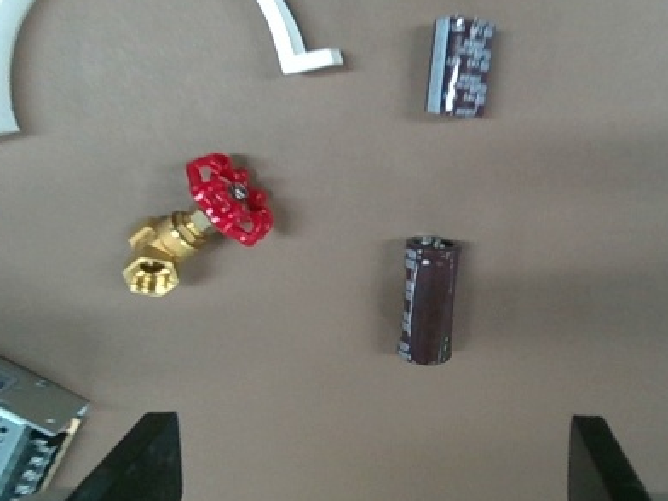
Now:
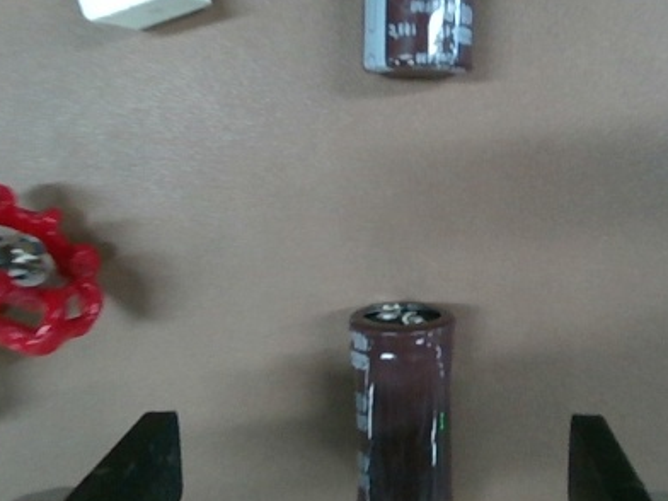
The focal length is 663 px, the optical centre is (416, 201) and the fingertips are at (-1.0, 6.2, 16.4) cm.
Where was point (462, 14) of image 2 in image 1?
[481, 88]
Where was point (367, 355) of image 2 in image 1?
[415, 261]
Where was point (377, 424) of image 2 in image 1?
[416, 298]
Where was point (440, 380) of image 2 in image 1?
[451, 279]
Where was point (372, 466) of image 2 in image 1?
[412, 320]
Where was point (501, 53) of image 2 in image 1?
[501, 103]
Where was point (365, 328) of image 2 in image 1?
[414, 247]
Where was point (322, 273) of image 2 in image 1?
[389, 216]
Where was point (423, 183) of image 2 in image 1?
[450, 171]
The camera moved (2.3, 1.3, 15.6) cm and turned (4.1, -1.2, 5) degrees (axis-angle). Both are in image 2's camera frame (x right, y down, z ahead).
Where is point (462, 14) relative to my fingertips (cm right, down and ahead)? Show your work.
Match in image 1: (481, 88)
Lens distortion: small
Corrected for the turn = (481, 88) rotated by (-4.1, 1.2, -5) degrees = (486, 130)
Disparity in y = 130 − 14 = 116 px
Pixels from centre = 130 − 201 = -71 px
Depth = (focal length × move down − pixels from centre × move ahead) / disparity = (663 × 1.3 − (-71) × 15.6) / 116 = (861.9 − (-1107.6)) / 116 = 1969.5 / 116 = 17.0 cm
Right of the camera = (x − centre x) × depth / focal length = (462 − 416) × 17.0 / 663 = 1.2 cm
Down from the camera = (y − centre y) × depth / focal length = (14 − 201) × 17.0 / 663 = -4.8 cm
From the fingertips = (right, down, depth) − fingertips = (1.2, -4.8, 17.0) − (-1.0, 6.2, 16.4) = (2.2, -11.0, 0.6) cm
Between the fingers? no
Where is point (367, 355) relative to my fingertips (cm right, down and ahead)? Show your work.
Match in image 1: (415, 261)
Lens distortion: small
Corrected for the turn = (415, 261) rotated by (-4.1, 1.2, -5) degrees = (436, 308)
Disparity in x = 436 − 367 = 69 px
Pixels from centre = 436 − 416 = 20 px
Depth = (focal length × move right − pixels from centre × move ahead) / disparity = (663 × 2.3 − 20 × 15.6) / 69 = (1524.9 − 312) / 69 = 1212.9 / 69 = 17.6 cm
Right of the camera = (x − centre x) × depth / focal length = (367 − 416) × 17.6 / 663 = -1.3 cm
Down from the camera = (y − centre y) × depth / focal length = (355 − 201) × 17.6 / 663 = 4.1 cm
From the fingertips = (right, down, depth) − fingertips = (-1.3, 4.1, 17.6) − (-1.0, 6.2, 16.4) = (-0.3, -2.1, 1.2) cm
Between the fingers? no
